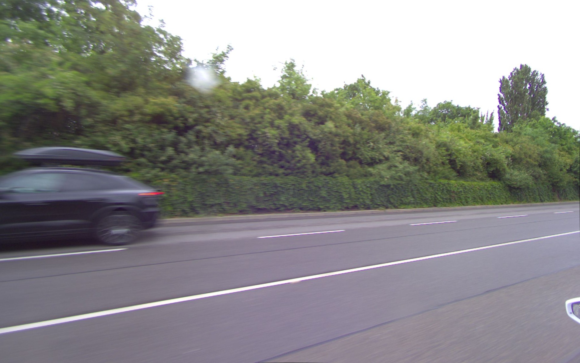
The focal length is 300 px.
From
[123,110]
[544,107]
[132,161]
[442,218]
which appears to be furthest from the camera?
[544,107]

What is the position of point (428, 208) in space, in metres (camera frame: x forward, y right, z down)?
(15.62, 7.15, 1.27)

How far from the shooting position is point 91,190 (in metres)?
6.71

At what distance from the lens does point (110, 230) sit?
6490mm

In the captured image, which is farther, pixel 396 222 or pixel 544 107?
pixel 544 107

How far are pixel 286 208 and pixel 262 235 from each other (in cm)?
482

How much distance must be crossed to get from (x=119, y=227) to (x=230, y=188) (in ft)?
16.8

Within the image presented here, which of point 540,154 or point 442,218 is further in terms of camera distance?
point 540,154

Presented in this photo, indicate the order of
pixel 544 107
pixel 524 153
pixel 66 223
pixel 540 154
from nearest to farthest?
1. pixel 66 223
2. pixel 524 153
3. pixel 540 154
4. pixel 544 107

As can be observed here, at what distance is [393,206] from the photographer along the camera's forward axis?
49.8 ft

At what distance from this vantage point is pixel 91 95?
9619 millimetres

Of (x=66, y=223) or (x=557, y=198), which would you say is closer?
(x=66, y=223)

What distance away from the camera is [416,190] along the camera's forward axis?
16.9 m

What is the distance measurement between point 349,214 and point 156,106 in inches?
326

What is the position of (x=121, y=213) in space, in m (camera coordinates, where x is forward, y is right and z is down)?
(6.58, -3.77, 0.62)

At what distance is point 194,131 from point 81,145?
377cm

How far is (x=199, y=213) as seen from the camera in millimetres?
10780

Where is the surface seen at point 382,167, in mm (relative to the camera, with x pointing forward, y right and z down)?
(16031, 4867, -818)

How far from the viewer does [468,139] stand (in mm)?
23079

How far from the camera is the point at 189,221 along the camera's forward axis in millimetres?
7320

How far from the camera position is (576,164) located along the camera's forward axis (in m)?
28.3

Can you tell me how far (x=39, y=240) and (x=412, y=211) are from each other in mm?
13637

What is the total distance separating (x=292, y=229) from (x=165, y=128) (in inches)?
230
